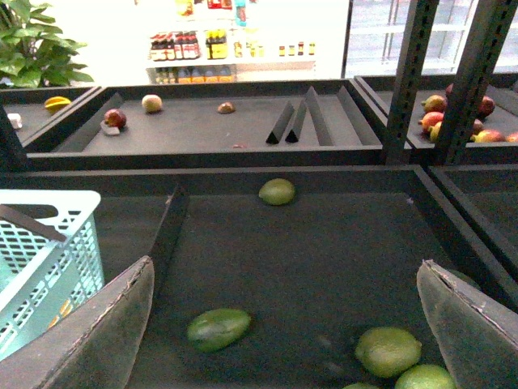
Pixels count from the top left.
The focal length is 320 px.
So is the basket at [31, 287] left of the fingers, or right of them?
Left.

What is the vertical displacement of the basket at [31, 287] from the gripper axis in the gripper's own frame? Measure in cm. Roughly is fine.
21 cm down.

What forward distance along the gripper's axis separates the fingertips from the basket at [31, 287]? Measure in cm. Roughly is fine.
20 cm.

